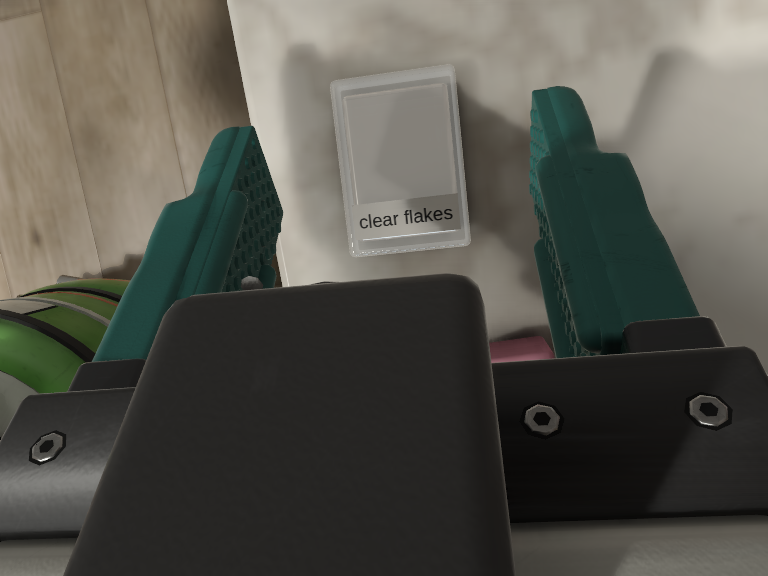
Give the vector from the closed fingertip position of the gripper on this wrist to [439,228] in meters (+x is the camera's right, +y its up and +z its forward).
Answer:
(0.015, -0.014, 0.050)

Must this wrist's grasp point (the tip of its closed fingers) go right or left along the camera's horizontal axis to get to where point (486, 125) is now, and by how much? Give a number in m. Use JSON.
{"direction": "right", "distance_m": 0.032}

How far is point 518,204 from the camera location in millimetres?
212

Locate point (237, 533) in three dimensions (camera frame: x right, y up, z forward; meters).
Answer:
(-0.010, -0.017, 0.042)

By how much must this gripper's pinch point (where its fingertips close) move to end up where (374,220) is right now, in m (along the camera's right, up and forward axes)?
(-0.006, -0.011, 0.052)

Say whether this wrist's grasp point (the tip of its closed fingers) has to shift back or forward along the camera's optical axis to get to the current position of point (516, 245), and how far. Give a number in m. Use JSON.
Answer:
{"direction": "forward", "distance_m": 0.060}

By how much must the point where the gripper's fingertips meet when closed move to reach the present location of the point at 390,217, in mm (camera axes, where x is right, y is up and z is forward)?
(-1, -10, 51)

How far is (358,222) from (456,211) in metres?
0.033

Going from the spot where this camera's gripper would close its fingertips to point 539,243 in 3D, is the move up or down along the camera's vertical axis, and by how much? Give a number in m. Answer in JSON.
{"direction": "down", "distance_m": 0.024}

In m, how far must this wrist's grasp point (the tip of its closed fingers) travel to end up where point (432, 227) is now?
0.053

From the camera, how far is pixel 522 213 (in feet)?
0.698

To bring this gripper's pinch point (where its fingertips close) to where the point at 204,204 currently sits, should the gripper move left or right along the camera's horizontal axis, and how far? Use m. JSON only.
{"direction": "left", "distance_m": 0.041}

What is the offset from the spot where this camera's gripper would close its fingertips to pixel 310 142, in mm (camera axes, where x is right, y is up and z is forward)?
(-30, 19, 63)

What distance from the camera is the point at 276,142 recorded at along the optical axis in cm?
21.9

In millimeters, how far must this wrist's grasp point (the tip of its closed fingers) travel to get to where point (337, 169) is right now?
67

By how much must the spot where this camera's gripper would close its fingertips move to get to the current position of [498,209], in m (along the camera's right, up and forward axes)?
(0.037, -0.006, 0.059)

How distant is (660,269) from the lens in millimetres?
94

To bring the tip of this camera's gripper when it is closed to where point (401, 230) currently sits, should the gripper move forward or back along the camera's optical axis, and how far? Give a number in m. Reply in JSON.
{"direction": "forward", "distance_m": 0.051}
